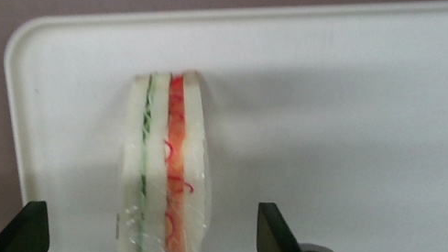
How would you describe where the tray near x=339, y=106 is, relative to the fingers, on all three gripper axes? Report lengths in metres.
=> right: 0.130, then up: 0.026, then forward: 0.105
